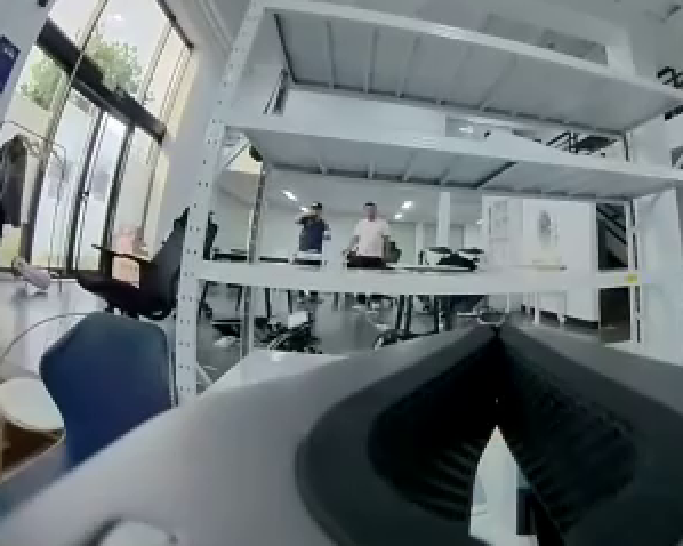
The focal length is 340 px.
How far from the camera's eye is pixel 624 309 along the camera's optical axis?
3.276 meters

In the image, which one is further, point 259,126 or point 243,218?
point 243,218

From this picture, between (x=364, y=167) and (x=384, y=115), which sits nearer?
(x=364, y=167)

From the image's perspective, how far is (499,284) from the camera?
962mm

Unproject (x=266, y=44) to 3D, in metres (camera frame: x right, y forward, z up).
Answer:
(-1.593, 5.440, 3.762)

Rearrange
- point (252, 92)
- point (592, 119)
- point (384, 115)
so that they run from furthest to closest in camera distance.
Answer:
point (252, 92) > point (384, 115) > point (592, 119)

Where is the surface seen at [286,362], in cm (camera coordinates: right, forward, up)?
(-20.9, 140.1, -33.0)

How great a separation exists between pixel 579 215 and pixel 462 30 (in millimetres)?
3553

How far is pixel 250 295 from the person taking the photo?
153.7 cm

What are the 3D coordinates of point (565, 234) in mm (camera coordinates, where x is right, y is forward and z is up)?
(2790, 3765, 376)

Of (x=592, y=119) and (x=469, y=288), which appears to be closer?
(x=469, y=288)

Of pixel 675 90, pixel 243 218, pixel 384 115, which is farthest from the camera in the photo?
pixel 243 218

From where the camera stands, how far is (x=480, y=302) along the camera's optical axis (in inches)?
174.77

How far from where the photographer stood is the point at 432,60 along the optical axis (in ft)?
3.718

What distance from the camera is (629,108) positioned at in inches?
44.13

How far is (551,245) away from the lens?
4067 mm

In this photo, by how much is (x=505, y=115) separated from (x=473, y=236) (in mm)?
5303

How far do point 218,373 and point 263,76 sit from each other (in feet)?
21.725

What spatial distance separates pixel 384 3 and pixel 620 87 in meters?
3.368

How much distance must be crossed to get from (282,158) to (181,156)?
564.2cm

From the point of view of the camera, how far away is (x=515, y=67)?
40.95 inches

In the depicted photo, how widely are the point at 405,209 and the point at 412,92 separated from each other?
4.913 meters

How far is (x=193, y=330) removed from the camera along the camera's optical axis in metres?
0.998
